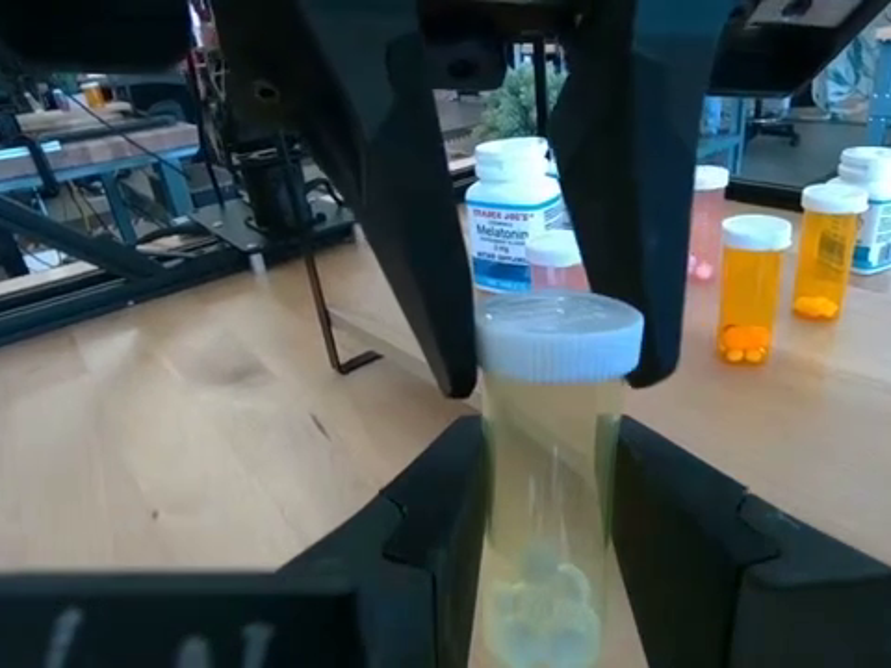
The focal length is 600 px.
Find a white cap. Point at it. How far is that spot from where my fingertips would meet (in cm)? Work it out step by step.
Where the fingertips would meet: pixel (555, 432), depth ~ 10.9 cm
White cap: pixel (557, 334), depth ~ 7.9 cm
Forward = object depth - fingertip depth = 7.9 - 10.9 = -3.0 cm
Right of the fingertips ~ -0.3 cm
Down from the fingertips ~ -1.8 cm
Distance = sqrt(forward**2 + right**2 + down**2) = sqrt((-3.0)**2 + (-0.3)**2 + (-1.8)**2) = 3.5 cm
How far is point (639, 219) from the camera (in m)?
0.093
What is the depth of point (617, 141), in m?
0.098
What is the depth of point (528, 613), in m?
0.097
